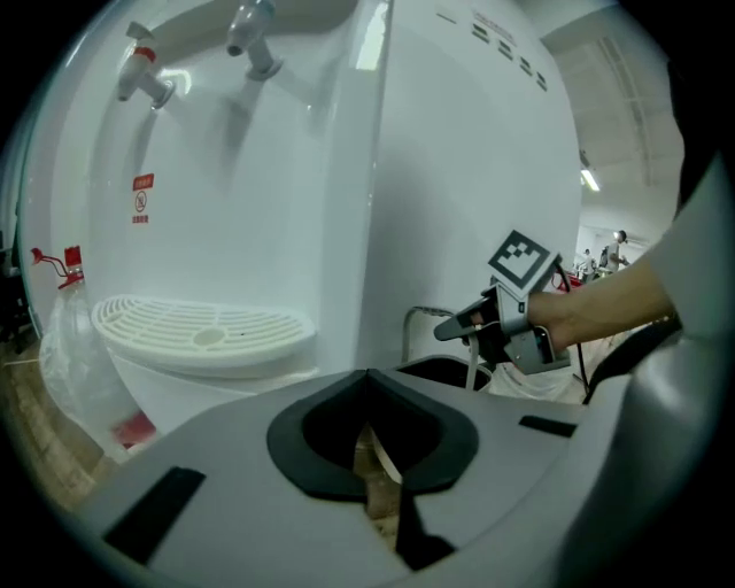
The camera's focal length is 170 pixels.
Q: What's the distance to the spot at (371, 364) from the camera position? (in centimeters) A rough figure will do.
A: 44 cm
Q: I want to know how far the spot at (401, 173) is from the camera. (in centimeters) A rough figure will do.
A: 31 cm
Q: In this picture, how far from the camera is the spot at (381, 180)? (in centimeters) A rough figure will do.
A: 31 cm
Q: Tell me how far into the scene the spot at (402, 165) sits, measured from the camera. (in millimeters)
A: 305 mm
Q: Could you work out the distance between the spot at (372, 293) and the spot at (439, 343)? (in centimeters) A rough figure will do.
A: 26 cm
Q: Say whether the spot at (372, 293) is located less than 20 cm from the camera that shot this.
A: No
